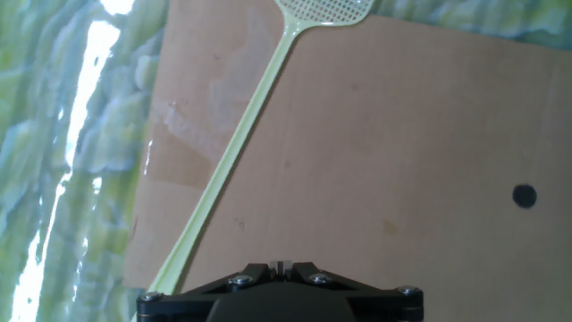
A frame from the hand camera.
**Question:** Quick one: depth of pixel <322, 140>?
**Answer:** about 36.7 centimeters

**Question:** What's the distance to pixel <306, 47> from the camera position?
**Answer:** about 36.5 centimeters

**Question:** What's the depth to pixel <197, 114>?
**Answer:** about 37.2 centimeters

